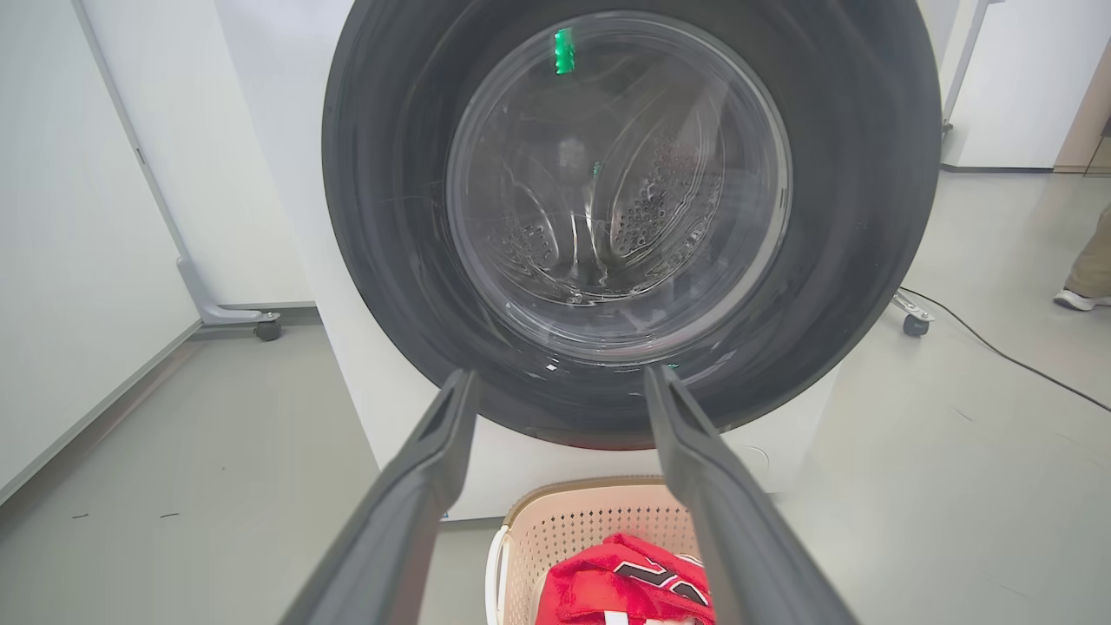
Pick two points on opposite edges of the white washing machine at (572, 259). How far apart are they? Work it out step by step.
Physical size ≈ 52.2 cm
Opposite edges: (302, 259), (910, 259)
Apparent size = 910 - 302 = 608 px
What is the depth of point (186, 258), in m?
0.898
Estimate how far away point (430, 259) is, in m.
0.400
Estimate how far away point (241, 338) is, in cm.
101.1
